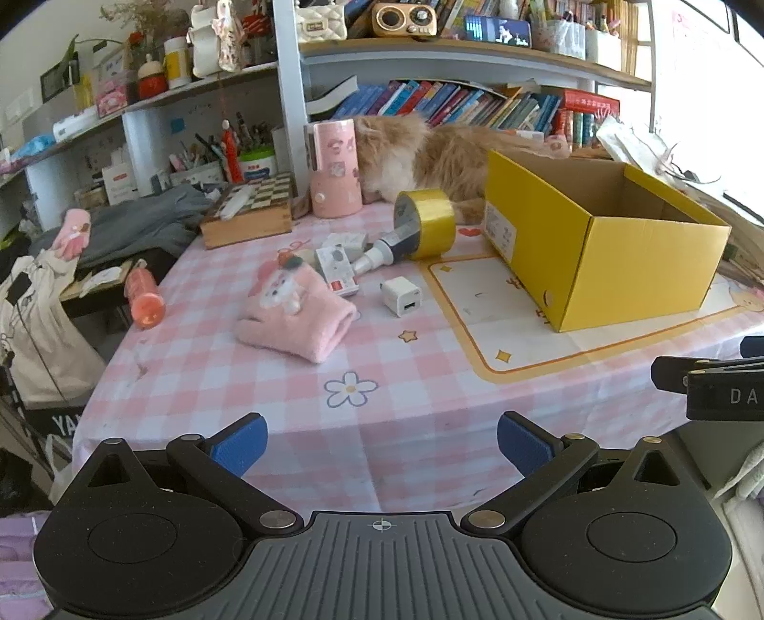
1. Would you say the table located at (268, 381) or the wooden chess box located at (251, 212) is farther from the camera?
the wooden chess box
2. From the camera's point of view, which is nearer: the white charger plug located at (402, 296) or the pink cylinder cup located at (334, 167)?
the white charger plug
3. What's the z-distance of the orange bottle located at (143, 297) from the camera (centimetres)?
approximately 32.8cm
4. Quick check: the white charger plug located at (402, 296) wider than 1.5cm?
yes
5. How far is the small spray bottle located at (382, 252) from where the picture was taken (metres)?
approximately 0.399m
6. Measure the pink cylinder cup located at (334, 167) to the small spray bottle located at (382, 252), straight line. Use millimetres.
approximately 214mm
